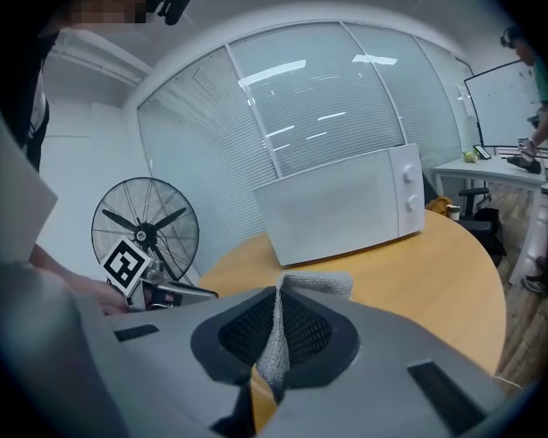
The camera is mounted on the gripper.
Looking at pixel 389,300 and pixel 224,164, the one further back is pixel 224,164.
Looking at pixel 365,161 and pixel 355,223, the one further back is pixel 355,223.
Looking at pixel 268,290 and pixel 366,130, the one further back is pixel 366,130.
